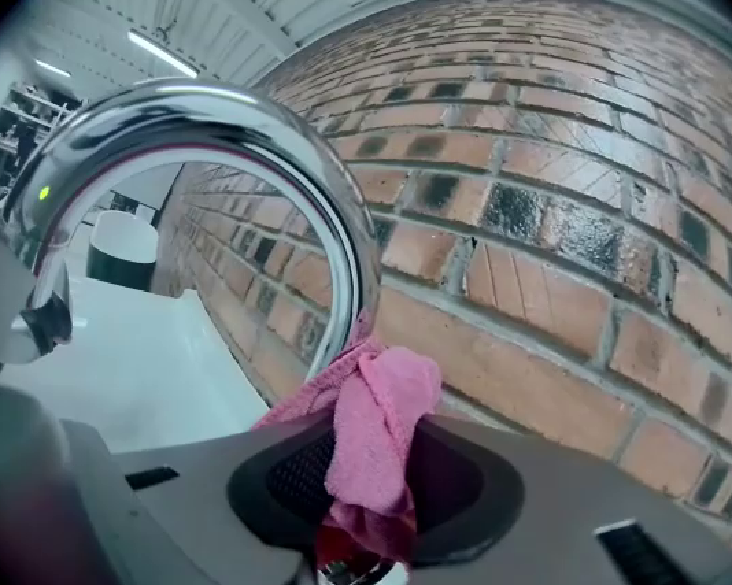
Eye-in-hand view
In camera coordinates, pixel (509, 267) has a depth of 137 millimeters.
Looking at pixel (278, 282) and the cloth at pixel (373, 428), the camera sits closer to the cloth at pixel (373, 428).
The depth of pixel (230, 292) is 337 millimeters.
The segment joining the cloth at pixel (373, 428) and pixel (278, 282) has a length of 235 millimeters.
